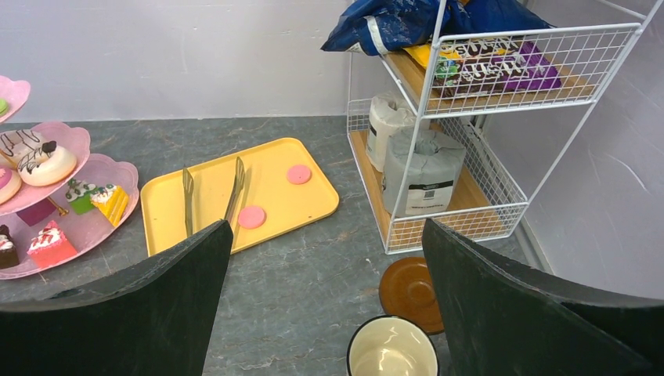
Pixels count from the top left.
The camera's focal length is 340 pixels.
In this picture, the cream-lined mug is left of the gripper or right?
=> right
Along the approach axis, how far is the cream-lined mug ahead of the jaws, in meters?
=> 0.023
